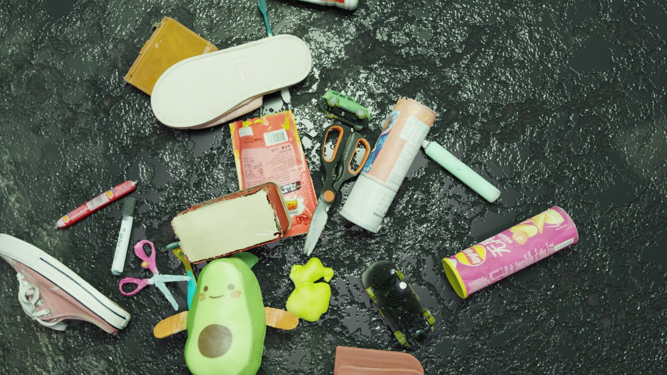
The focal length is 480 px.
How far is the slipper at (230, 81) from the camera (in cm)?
79.0
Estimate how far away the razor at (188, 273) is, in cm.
78.7
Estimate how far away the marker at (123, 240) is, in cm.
79.4
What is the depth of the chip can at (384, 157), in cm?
77.5
